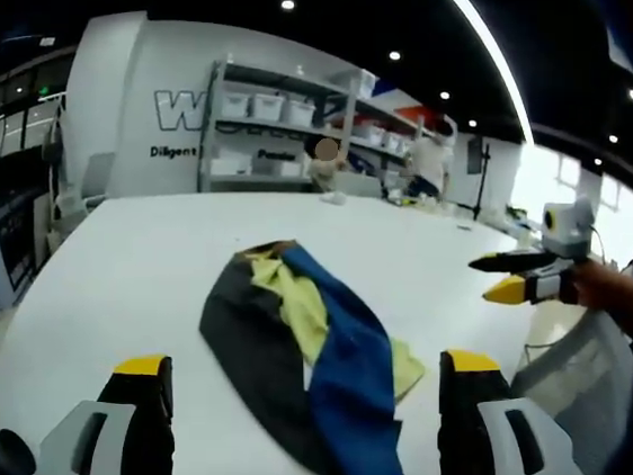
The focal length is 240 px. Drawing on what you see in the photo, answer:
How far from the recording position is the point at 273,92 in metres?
2.52

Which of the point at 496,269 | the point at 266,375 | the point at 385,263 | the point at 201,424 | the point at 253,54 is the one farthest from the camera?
the point at 253,54

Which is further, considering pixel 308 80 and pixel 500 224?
pixel 500 224

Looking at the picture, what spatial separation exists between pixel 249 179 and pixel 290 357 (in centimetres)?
215.1

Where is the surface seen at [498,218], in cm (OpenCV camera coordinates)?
(252.1, -28.8, 261.0)

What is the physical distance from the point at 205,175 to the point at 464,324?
2098 mm

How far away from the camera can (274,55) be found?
231.8 centimetres

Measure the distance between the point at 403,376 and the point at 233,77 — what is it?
274.8 centimetres

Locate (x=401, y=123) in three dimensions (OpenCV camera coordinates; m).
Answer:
(1.306, -1.754, 3.211)

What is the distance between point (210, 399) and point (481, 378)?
220mm

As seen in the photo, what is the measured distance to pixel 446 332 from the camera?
0.32m

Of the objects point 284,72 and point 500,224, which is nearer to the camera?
point 284,72

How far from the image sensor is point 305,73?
8.707 ft

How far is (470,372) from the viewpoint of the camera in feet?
0.24

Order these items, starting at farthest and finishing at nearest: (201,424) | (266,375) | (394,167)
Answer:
(394,167) > (266,375) > (201,424)

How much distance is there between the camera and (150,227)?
1.736 ft

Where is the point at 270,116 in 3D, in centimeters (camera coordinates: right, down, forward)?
(-42.3, -115.6, 204.7)

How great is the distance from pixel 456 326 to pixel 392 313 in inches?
4.87

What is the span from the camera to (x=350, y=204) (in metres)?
1.24

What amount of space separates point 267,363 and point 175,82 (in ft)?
9.25

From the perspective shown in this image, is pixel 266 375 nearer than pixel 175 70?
Yes

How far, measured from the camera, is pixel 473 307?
1.326 feet

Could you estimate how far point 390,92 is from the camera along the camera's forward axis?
11.867 ft
